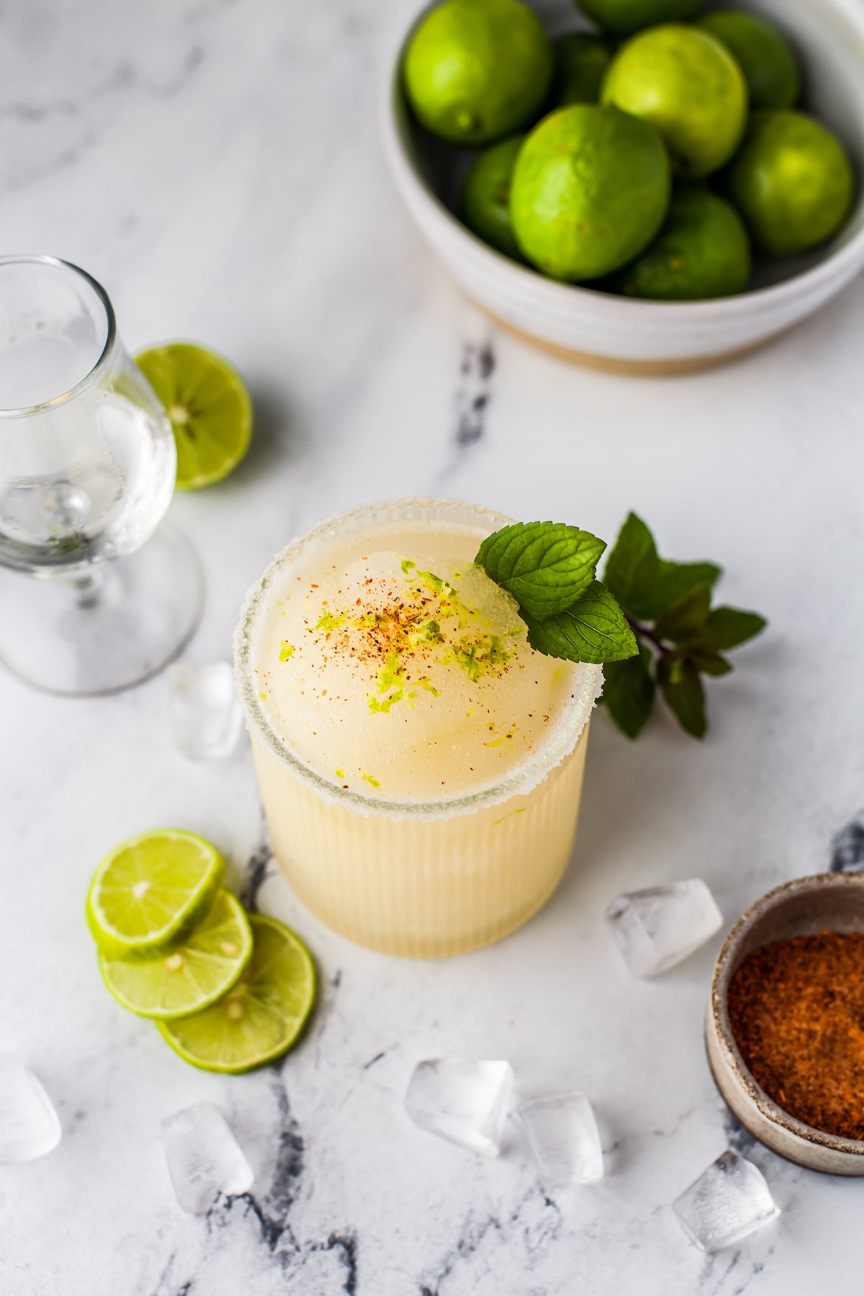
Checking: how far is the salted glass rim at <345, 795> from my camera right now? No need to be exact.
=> 45cm
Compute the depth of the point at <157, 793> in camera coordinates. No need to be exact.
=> 55cm
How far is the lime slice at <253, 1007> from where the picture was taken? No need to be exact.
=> 51cm
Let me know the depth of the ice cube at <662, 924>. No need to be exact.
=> 51cm
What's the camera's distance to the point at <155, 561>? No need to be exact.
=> 58cm
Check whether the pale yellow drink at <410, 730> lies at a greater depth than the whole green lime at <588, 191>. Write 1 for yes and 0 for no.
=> 0
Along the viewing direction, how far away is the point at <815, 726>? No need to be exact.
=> 55cm
